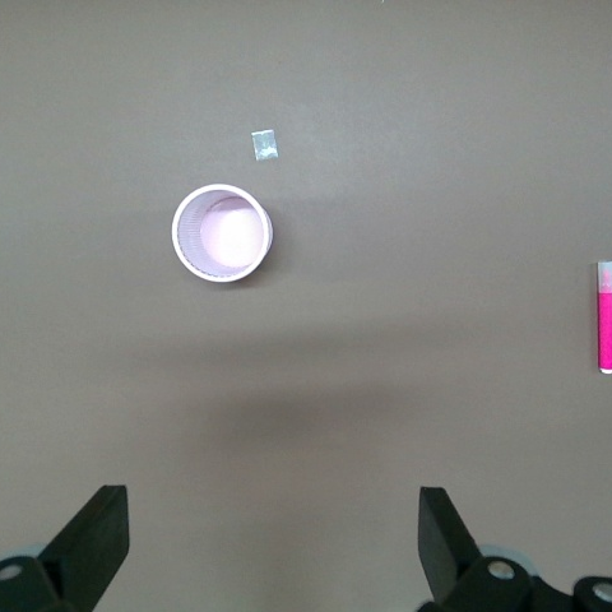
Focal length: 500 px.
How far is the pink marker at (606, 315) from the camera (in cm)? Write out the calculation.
Real size ≈ 13.0 cm
Edges: (606, 262), (606, 372)
Size in the image = 372 - 262 = 110 px
Depth = focal length * real size / size in the image = 500 * 13.0 / 110 = 59.1 cm
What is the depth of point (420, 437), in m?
0.594
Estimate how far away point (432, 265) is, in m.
0.561
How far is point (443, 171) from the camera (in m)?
0.544
